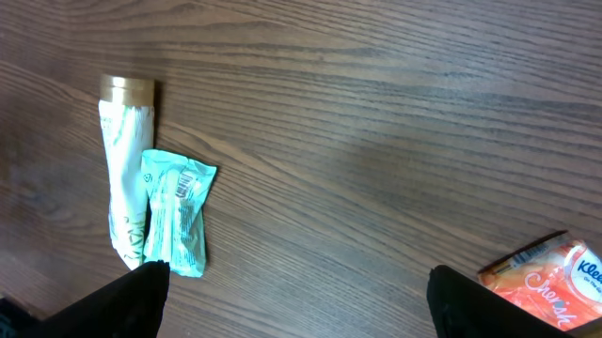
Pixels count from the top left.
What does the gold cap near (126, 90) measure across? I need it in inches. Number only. 1.0
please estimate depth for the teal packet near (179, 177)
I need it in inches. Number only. 11.9
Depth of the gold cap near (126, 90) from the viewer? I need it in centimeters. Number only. 28.5
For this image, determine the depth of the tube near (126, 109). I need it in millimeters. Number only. 287
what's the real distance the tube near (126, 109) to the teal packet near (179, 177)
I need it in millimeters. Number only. 80
